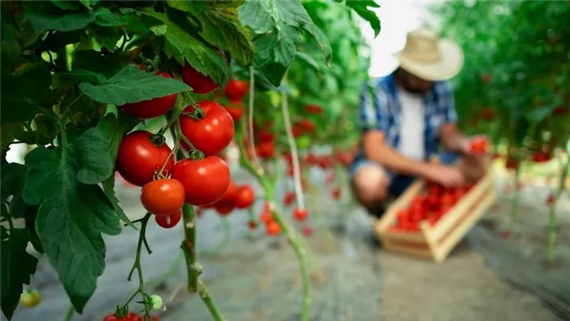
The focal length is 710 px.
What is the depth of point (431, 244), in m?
3.096
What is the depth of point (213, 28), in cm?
146.8
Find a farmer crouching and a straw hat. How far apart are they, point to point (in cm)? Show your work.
Farmer crouching: pixel (414, 125), depth ~ 390.2 cm
Straw hat: pixel (430, 56), depth ~ 369.7 cm
Difference across the image ~ 35.3 cm
Depth difference = 390.2 - 369.7 = 20.5 cm
Total distance = sqrt(difference across the image**2 + depth difference**2) = sqrt(35.3**2 + 20.5**2) = 40.8 cm
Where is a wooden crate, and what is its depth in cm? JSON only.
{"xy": [439, 231], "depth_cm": 315.9}
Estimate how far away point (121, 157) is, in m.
1.424
